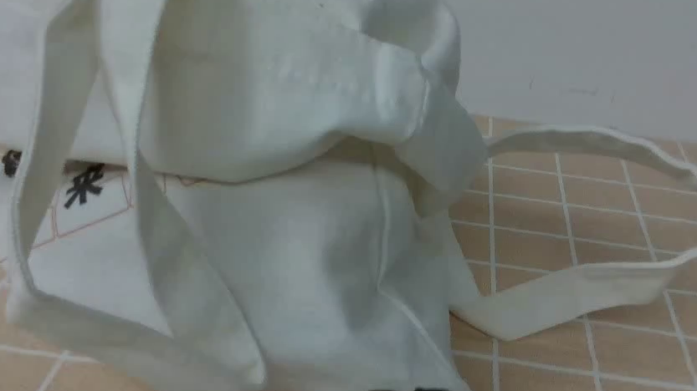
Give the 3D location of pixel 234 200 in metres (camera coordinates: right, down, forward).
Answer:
(-0.040, 0.002, 0.271)

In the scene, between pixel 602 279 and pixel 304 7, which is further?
pixel 602 279

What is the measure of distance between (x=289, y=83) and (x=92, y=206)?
8.4 cm

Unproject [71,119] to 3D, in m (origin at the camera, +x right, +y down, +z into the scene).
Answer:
(-0.088, -0.024, 0.249)

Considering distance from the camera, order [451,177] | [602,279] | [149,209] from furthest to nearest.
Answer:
1. [602,279]
2. [451,177]
3. [149,209]

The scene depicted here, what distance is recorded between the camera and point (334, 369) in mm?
276

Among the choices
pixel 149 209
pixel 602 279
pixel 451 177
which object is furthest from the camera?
pixel 602 279

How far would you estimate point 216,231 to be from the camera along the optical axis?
0.886ft

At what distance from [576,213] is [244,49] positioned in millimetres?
300

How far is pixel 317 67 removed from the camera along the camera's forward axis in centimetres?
26.1

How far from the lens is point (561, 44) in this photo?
0.56 meters

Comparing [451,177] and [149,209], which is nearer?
[149,209]

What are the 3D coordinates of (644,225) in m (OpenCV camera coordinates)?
(0.191, 0.019, 0.482)

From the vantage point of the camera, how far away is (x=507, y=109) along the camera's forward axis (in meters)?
0.59

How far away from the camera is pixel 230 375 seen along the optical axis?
274mm

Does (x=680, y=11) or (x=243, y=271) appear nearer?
(x=243, y=271)

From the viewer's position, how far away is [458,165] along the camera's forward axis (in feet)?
0.99

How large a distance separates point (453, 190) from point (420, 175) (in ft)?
0.09

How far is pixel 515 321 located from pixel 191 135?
0.648 feet

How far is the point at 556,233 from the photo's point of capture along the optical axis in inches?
18.32

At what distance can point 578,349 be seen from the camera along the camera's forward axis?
1.220 feet

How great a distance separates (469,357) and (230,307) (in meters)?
0.14

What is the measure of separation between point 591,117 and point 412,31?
0.33 m
